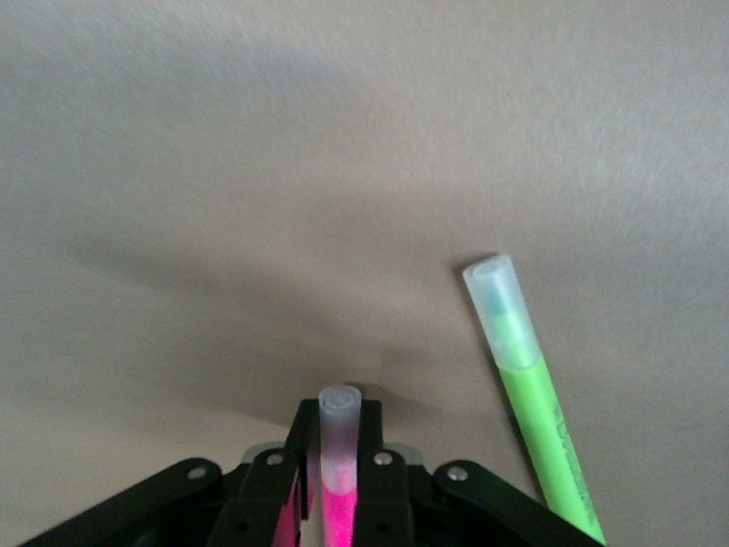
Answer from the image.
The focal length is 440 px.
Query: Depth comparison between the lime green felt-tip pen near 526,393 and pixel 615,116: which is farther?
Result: The lime green felt-tip pen near 526,393
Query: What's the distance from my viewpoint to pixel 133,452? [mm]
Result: 184 mm
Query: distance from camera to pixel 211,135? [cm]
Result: 14.0 cm
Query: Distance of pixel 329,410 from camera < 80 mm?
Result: Nope
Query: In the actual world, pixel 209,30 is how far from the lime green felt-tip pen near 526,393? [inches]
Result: 6.1 in
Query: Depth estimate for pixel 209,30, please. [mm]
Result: 131 mm
